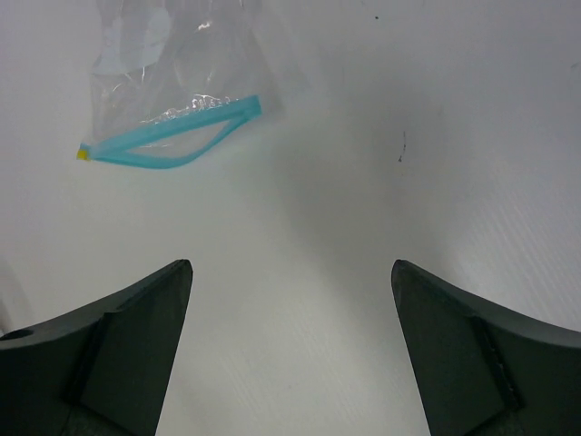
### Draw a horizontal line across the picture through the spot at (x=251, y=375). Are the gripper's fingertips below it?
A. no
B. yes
A.

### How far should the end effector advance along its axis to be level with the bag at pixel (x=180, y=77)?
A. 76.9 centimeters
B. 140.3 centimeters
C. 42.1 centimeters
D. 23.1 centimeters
D.

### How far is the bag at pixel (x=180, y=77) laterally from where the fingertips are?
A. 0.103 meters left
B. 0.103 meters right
A.

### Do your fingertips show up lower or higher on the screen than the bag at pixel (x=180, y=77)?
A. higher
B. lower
B.

